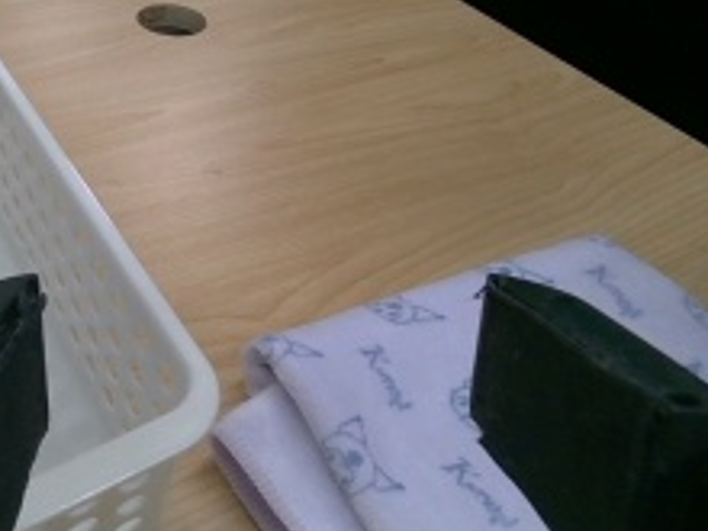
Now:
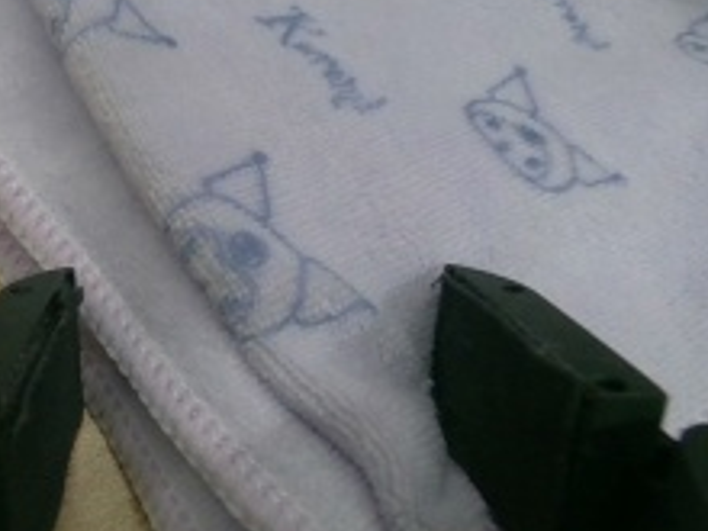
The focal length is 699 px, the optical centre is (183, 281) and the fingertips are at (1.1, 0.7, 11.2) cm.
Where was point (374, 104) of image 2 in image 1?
[512, 522]
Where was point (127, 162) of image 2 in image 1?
out of view
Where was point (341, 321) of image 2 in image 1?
out of view
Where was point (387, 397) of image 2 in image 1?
out of view
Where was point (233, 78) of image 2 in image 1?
[435, 500]
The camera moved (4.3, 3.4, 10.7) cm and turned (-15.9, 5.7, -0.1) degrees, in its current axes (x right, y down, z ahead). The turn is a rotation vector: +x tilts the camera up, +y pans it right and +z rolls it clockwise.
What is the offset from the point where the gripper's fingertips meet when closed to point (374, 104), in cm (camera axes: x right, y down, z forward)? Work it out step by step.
Same point in image 1: (512, 522)
Lens distortion: small
Corrected for the turn = (512, 522) rotated by (15.9, -5.7, 0.1) degrees = (416, 314)
Shift in y = 314 - 104 = 210 px
Pixels from centre = 314 - 281 = 33 px
Depth = (focal length × move down - pixels from centre × move ahead) / shift = (699 × 3.4 - 33 × 10.7) / 210 = (2376.6 - 353.1) / 210 = 2023.5 / 210 = 9.6 cm
Right of the camera = (x - centre x) × depth / focal length = (374 - 183) × 9.6 / 699 = 2.6 cm
Down from the camera = (y - centre y) × depth / focal length = (104 - 281) × 9.6 / 699 = -2.4 cm
Offset = (right, down, depth) - fingertips = (2.6, -2.4, 9.6) - (1.1, 0.7, 11.2) = (1.5, -3.1, -1.6) cm
Between the fingers? no
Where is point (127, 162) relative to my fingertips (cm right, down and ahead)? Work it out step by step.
Same point in image 1: out of view, so can't triangulate
Depth by eye ≈ 9.2 cm
Right of the camera = (x - centre x) × depth / focal length = (127 - 183) × 9.2 / 699 = -0.7 cm
Down from the camera = (y - centre y) × depth / focal length = (162 - 281) × 9.2 / 699 = -1.6 cm
Offset = (right, down, depth) - fingertips = (-0.7, -1.6, 9.2) - (1.1, 0.7, 11.2) = (-1.8, -2.3, -2.0) cm
Between the fingers? no
